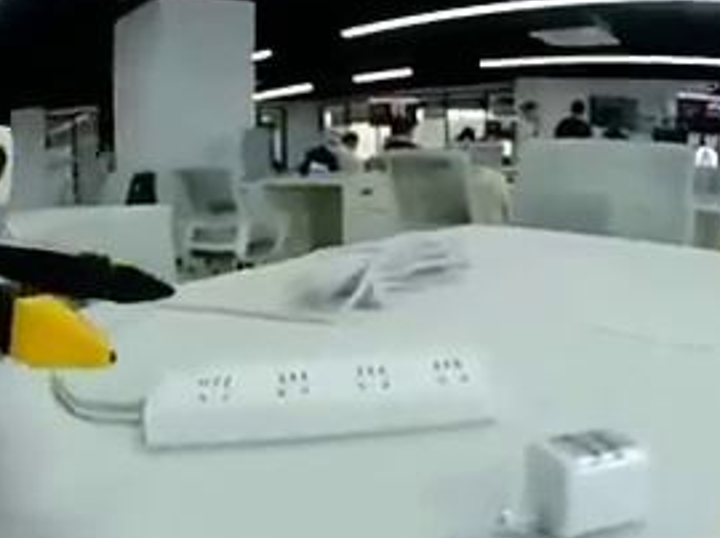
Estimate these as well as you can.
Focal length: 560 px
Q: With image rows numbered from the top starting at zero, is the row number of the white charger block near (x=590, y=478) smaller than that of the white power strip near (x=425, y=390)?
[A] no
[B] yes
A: A
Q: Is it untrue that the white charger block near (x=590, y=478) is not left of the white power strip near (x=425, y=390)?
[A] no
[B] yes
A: A
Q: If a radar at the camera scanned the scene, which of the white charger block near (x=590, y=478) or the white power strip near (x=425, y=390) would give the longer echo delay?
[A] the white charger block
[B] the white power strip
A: B
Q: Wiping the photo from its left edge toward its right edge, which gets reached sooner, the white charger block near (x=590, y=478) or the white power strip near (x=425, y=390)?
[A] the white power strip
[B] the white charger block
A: A
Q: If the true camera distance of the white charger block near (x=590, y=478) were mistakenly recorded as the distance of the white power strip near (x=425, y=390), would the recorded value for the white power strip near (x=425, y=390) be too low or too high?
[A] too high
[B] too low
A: B
